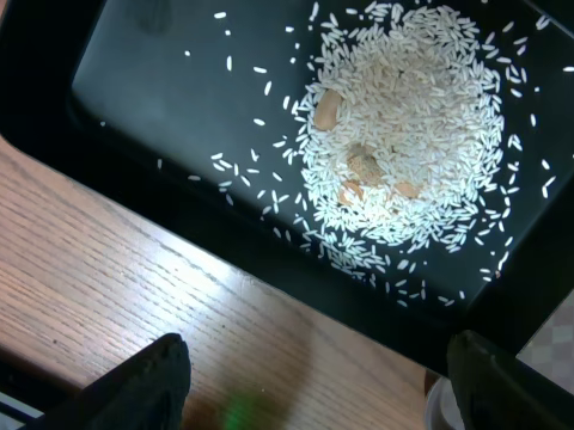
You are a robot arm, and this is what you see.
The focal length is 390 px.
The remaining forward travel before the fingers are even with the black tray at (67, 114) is 0.125 m.
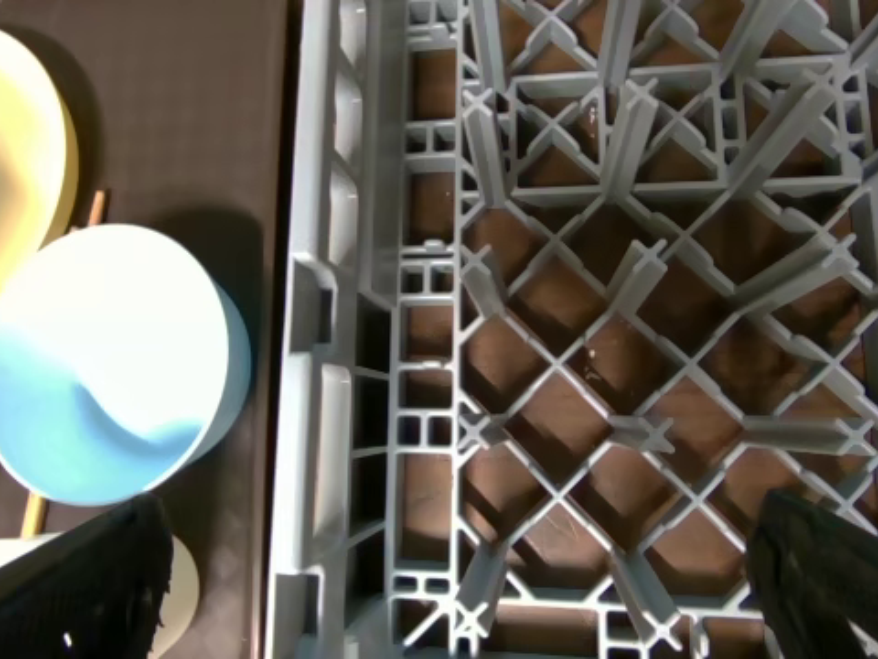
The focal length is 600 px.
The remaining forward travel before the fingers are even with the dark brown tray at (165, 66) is 0.279 m.
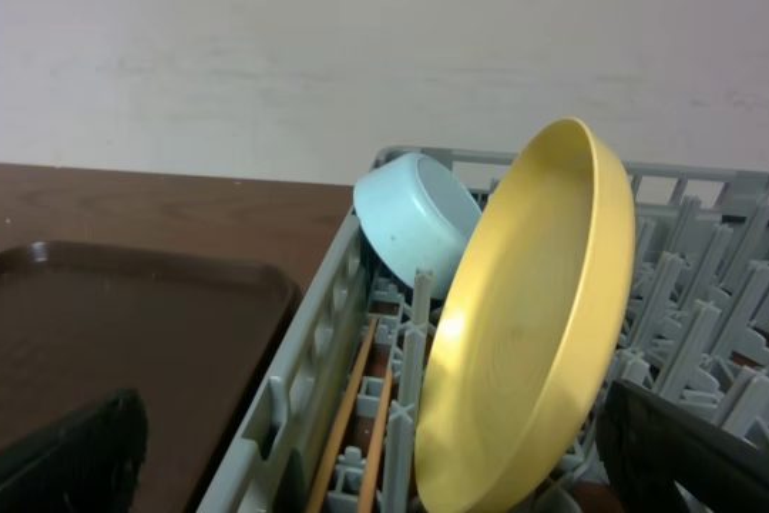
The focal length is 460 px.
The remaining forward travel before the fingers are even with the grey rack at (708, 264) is 0.256 m.
